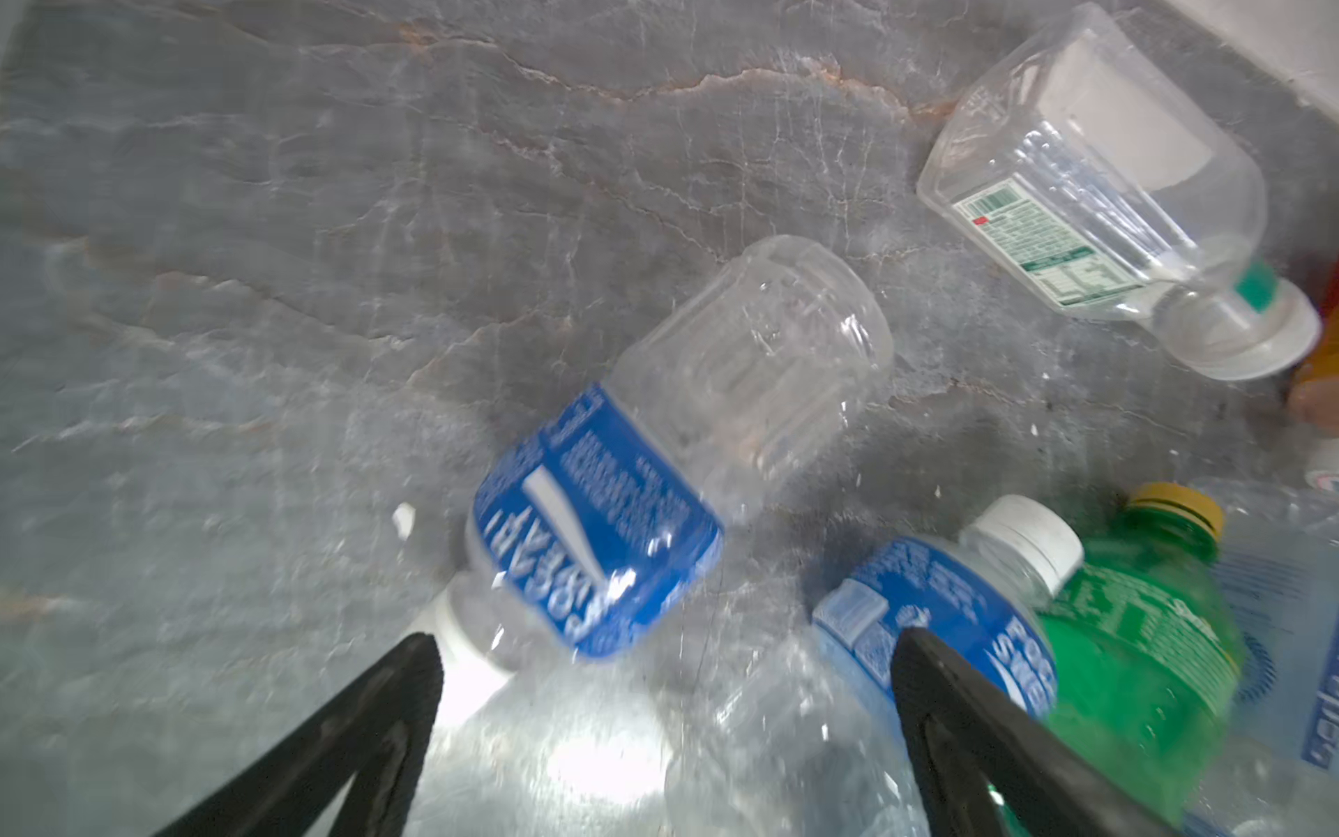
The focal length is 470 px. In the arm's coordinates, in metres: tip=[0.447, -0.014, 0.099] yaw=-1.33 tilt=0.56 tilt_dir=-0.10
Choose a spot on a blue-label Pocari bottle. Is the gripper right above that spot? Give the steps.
Blue-label Pocari bottle: pixel (593, 522)
Where the gripper would land: (643, 614)
Offset right in the image ≈ -0.013 m
Offset up in the image ≈ 0.023 m
Image right, in the arm's axes = (cos(yaw), sin(yaw)) = (cos(-1.33), sin(-1.33)) = (0.238, -0.971)
Image up, in the arm's axes = (-sin(yaw), cos(yaw)) = (0.971, 0.238)
Move = offset right * image right + offset up * image up = -0.013 * (0.238, -0.971) + 0.023 * (0.971, 0.238) = (0.019, 0.018) m
Goal = tip + move = (0.447, -0.014) + (0.019, 0.018) = (0.466, 0.004) m
Length of the move = sqrt(0.019^2 + 0.018^2) = 0.026 m
Lined up (within 0.02 m)? 0.026 >= 0.02, so no
